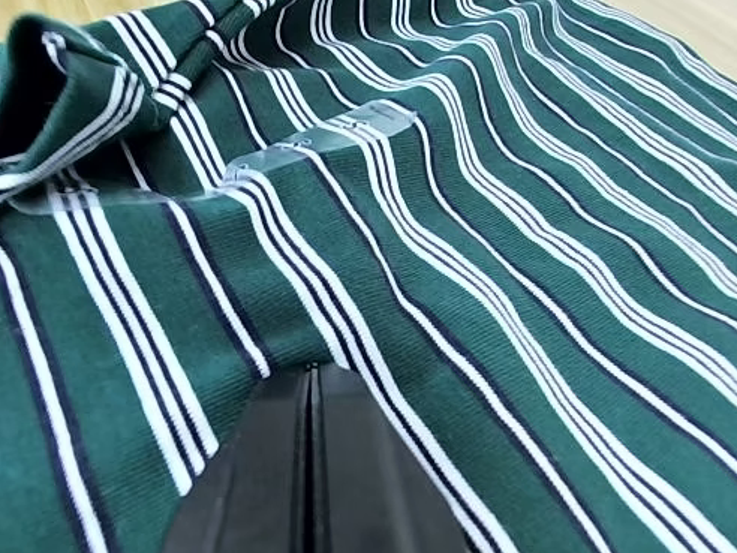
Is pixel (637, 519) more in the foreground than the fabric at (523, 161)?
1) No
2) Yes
2)
